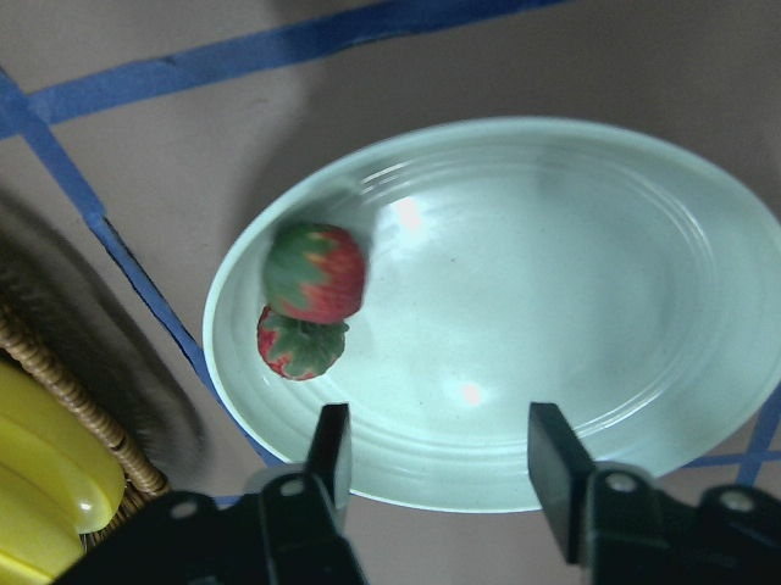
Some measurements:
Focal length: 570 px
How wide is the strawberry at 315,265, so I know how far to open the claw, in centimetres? Just about 3.1 cm.
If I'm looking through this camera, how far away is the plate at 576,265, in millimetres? The depth is 186 mm.
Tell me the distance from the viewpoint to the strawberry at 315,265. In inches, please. About 6.7 in from the camera.
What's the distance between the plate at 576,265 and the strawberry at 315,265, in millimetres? The distance is about 84 mm.
